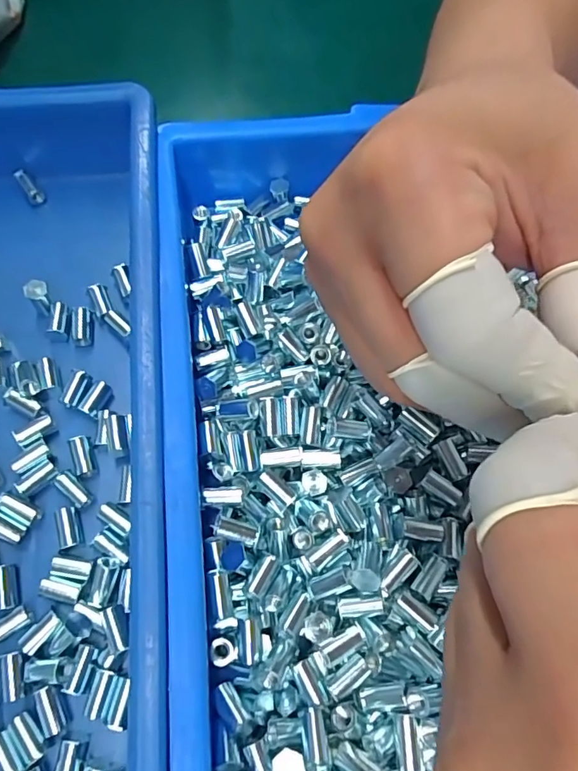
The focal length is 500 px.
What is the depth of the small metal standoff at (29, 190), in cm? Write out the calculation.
Edges: (18, 169), (40, 205)
Real size ≈ 2.2 cm
Size in the image = √((40 − 18)² + (205 − 169)²) = 42 px
Distance from the camera = focal length × real size / size in the image = 500 × 2.2 / 42 = 26.2 cm
